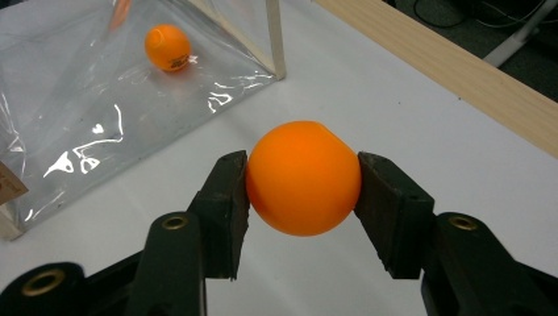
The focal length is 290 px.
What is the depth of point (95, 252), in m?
0.193
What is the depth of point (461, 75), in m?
0.312
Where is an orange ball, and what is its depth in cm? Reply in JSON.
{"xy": [303, 169], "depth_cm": 7.2}
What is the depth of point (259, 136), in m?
0.243
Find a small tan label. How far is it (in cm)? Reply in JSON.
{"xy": [16, 188], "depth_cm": 18.3}
